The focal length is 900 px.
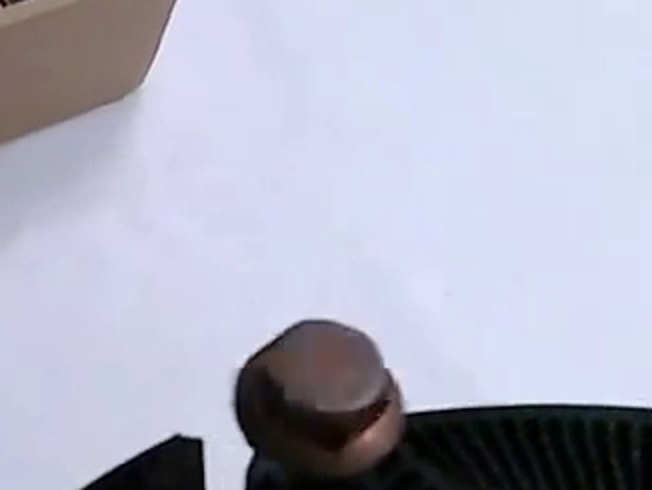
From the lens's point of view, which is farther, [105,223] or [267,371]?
[105,223]

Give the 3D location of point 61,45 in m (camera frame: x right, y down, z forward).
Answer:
(-0.082, -0.062, 0.281)

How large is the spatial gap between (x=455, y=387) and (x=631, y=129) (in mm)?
169

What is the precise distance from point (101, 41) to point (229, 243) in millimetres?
80

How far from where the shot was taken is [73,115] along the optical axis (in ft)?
1.053

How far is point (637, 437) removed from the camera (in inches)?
5.50

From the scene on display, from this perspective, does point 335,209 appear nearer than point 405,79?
Yes

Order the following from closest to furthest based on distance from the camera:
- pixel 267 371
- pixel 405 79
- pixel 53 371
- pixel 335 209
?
pixel 267 371 < pixel 53 371 < pixel 335 209 < pixel 405 79

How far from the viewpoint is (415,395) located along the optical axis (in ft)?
1.063

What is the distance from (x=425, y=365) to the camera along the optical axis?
1.087 feet

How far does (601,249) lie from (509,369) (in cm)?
7.8

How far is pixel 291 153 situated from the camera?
0.353 meters

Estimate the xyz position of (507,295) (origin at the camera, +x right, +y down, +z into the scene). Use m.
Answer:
(0.071, 0.020, 0.360)

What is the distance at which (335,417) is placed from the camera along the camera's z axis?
107mm

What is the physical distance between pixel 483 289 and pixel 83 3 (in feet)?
0.595

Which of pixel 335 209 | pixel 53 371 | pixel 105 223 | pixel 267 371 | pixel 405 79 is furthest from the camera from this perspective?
pixel 405 79

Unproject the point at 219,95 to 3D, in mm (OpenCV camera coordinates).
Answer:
(-41, -57, 353)

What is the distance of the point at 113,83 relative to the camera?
32.2 cm

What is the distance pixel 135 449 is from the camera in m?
0.276

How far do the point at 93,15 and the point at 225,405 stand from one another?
0.129m

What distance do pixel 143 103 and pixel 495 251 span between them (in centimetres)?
14.9

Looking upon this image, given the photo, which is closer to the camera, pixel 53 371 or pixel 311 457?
pixel 311 457

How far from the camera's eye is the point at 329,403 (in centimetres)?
10.7
